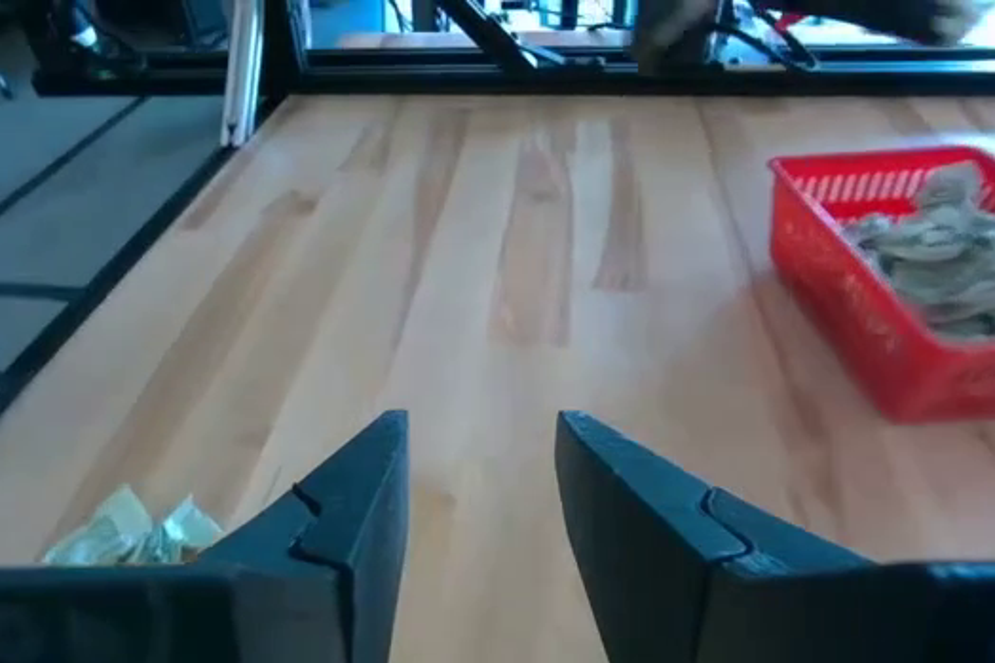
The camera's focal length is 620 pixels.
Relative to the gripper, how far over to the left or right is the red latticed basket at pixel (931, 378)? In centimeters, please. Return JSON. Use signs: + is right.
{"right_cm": 17.8}
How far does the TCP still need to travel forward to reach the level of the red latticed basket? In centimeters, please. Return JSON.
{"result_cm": 11.8}
